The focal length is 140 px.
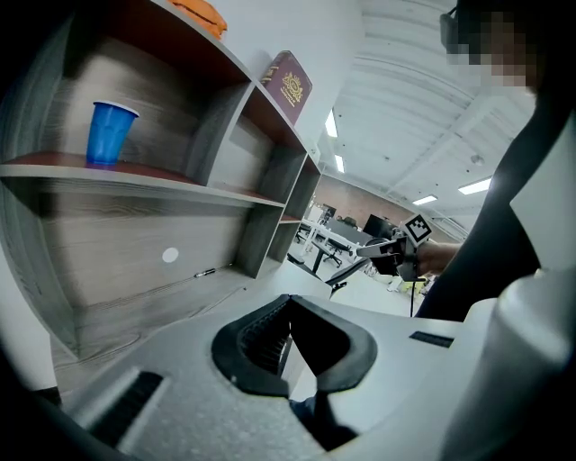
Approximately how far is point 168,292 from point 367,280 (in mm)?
3934

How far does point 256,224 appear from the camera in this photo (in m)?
0.550

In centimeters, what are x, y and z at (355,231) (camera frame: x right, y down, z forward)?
(141.0, 7.4, 262.9)

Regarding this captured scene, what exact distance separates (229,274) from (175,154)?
0.464m

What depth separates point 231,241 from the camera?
533 millimetres

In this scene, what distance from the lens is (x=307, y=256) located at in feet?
10.427

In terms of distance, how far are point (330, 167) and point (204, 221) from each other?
17.428 feet

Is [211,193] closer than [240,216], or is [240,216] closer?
[211,193]

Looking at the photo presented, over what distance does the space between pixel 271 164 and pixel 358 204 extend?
4911 millimetres

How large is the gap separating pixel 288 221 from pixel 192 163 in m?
0.428

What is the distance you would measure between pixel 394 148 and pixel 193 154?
3.511 meters

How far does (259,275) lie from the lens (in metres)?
0.607

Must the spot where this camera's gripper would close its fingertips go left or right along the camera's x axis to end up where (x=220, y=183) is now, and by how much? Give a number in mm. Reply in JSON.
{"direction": "left", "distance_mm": 192}

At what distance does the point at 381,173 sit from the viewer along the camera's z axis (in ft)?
11.673

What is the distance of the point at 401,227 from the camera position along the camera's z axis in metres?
0.266

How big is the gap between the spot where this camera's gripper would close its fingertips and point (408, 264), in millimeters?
314

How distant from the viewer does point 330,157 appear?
4.138m

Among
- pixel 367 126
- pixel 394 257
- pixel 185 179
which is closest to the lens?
pixel 185 179

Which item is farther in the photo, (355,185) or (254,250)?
(355,185)

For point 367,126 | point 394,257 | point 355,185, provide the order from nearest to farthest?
point 394,257 → point 367,126 → point 355,185

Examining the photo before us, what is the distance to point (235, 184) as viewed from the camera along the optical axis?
0.422 m

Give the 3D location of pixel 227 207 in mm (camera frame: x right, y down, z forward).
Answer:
(-205, -71, 436)

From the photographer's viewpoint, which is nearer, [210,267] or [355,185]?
[210,267]

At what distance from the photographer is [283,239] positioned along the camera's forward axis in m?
0.791

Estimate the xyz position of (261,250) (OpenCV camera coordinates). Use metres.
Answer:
(-0.107, 0.092, 0.547)

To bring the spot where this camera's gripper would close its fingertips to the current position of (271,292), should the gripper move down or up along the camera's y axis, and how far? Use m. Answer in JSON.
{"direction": "down", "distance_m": 0.210}

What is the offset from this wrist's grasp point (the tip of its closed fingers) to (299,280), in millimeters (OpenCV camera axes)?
(54, 225, 583)
